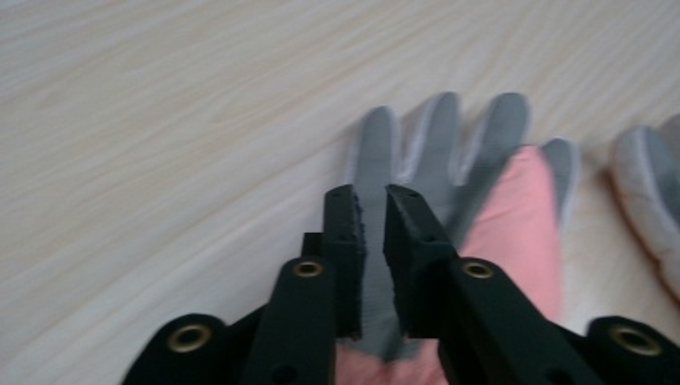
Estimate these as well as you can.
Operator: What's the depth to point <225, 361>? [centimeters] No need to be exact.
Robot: 6 cm
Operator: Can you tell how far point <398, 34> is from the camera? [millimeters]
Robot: 248 mm
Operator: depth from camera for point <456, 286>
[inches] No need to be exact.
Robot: 3 in
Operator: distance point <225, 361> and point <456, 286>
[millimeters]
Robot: 45 mm
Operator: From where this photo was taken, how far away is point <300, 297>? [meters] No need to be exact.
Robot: 0.07 m
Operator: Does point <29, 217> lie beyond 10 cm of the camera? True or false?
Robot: True
